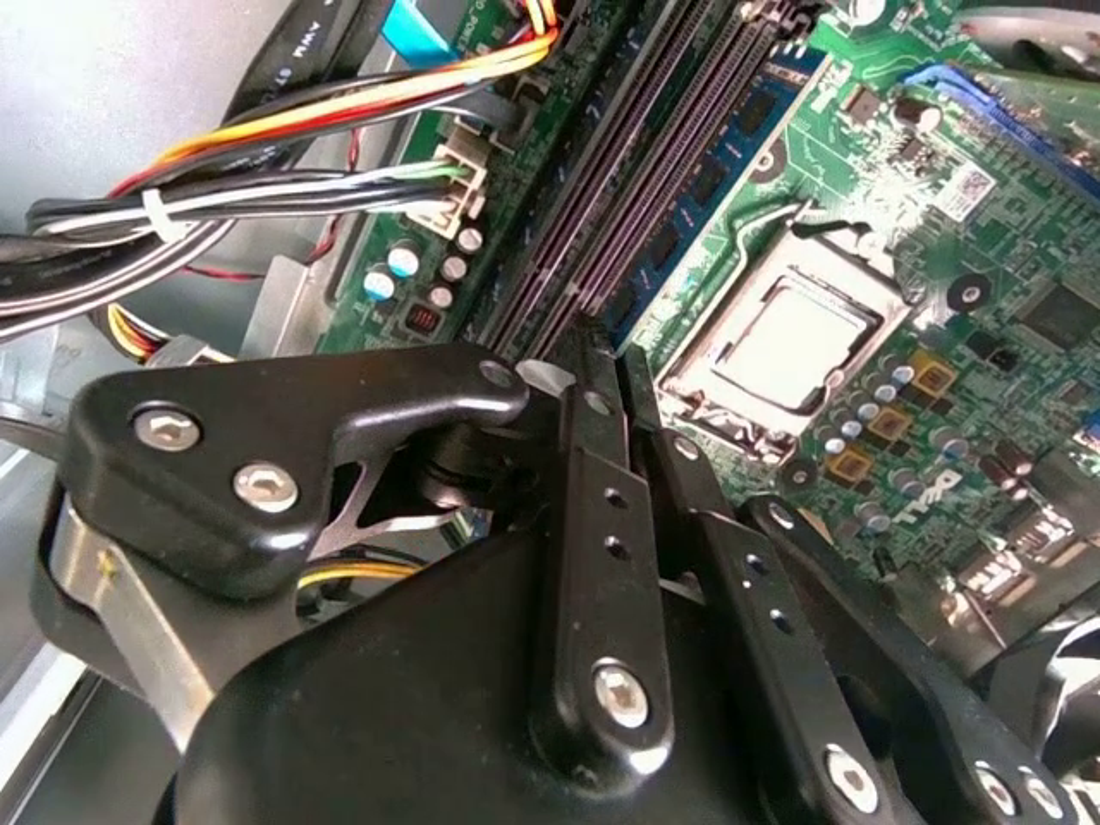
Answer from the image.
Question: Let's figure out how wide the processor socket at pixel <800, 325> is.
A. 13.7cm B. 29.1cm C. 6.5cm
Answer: C. 6.5cm

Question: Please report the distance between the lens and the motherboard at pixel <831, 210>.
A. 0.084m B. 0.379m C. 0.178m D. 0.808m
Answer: C. 0.178m

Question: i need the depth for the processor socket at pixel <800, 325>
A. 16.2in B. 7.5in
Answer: B. 7.5in

